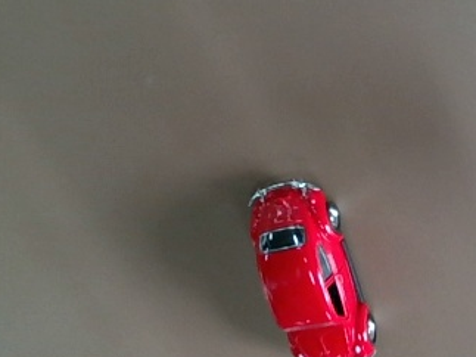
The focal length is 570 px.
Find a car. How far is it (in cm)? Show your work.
Location: (322, 312)
Opposite edges: (264, 291), (351, 262)
Span in the image = √((351 − 264)² + (291 − 262)²) = 92 px
Actual span ≈ 4.7 cm
Depth = focal length × actual span / span in the image = 570 × 4.7 / 92 = 29.1 cm
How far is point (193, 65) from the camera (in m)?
0.29
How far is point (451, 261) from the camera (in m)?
0.29
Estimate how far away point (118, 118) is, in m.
0.31
